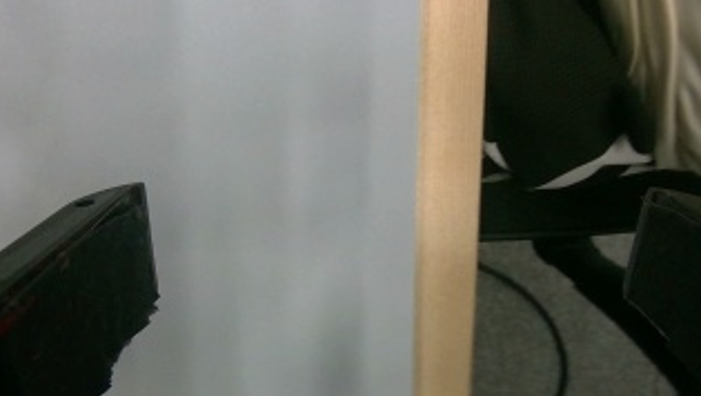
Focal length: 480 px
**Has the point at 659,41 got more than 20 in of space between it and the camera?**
no

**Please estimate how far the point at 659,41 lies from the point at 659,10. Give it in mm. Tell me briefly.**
The 3D distance between the point at 659,41 and the point at 659,10 comes to 16 mm.

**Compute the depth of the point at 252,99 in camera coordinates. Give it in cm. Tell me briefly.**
The estimated depth of the point at 252,99 from the camera is 19.0 cm.

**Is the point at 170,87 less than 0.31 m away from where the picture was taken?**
yes

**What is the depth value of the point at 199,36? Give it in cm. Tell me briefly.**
The camera sees the point at 199,36 at a depth of 18.3 cm.

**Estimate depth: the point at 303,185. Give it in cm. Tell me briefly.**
Seen from the camera, the point at 303,185 lies at a depth of 20.0 cm.

